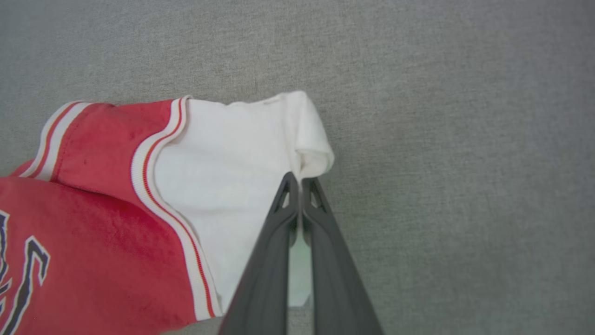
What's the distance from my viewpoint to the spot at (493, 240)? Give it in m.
around 0.130 m

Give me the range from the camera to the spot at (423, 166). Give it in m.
around 0.141 m

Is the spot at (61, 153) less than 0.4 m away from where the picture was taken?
yes

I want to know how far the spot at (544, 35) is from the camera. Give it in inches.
around 5.6 in

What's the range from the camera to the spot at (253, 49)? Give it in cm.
around 16.9 cm

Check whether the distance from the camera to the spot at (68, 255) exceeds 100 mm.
yes

